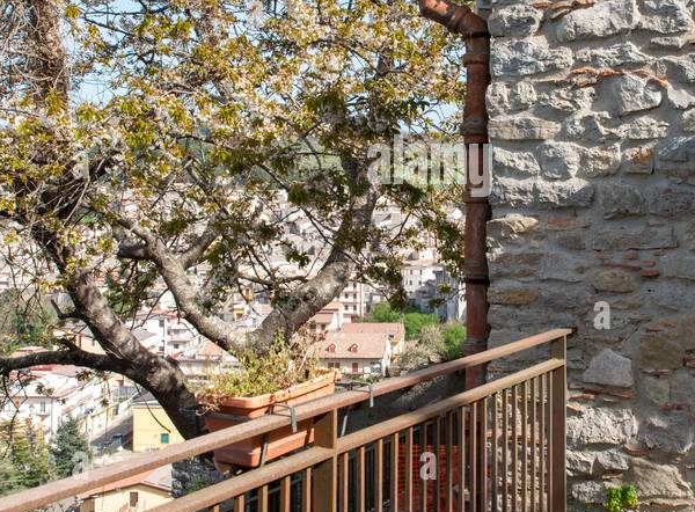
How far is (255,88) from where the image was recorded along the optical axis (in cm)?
721

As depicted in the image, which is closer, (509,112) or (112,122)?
(509,112)

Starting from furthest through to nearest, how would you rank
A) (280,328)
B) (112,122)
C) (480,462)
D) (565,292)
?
(280,328)
(112,122)
(565,292)
(480,462)

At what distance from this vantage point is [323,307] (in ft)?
31.0

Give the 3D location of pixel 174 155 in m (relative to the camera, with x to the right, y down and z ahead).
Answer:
(-1.23, -0.72, 6.74)

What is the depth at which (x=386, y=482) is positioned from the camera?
242 inches

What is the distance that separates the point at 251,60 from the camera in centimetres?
736

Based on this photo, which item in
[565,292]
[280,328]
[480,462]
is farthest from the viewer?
[280,328]

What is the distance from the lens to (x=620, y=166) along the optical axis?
3809mm

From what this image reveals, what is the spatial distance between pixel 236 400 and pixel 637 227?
6.12ft

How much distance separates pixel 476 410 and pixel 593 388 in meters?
0.84

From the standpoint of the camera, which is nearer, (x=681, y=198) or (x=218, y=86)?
(x=681, y=198)

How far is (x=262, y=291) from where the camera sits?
30.7 feet

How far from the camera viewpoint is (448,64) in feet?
27.7

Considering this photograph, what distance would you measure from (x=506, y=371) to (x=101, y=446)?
603 inches

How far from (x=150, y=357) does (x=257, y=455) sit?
6199mm

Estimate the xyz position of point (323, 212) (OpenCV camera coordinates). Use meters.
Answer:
(-0.21, -0.40, 8.54)

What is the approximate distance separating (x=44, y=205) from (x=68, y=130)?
809 millimetres

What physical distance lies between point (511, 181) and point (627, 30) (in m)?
0.81

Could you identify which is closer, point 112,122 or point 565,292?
point 565,292

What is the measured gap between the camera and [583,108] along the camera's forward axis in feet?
12.8

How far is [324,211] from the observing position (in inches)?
336

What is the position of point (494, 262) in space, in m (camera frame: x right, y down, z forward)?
(0.66, 0.03, 4.08)
